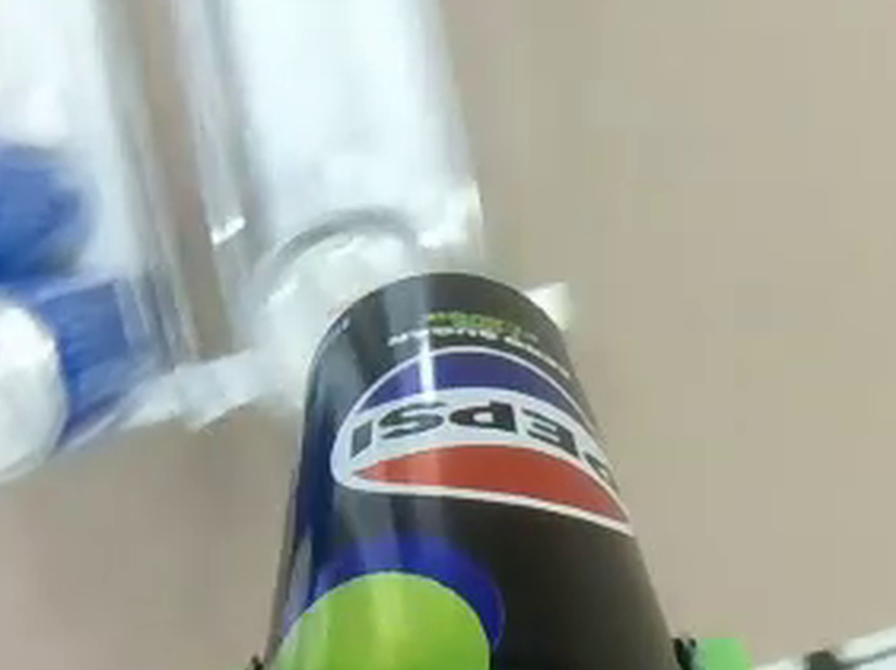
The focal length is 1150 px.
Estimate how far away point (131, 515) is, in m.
0.434
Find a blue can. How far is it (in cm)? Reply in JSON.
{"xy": [17, 373], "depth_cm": 28.5}
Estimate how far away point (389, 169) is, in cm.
41.3
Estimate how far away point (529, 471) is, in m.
0.149
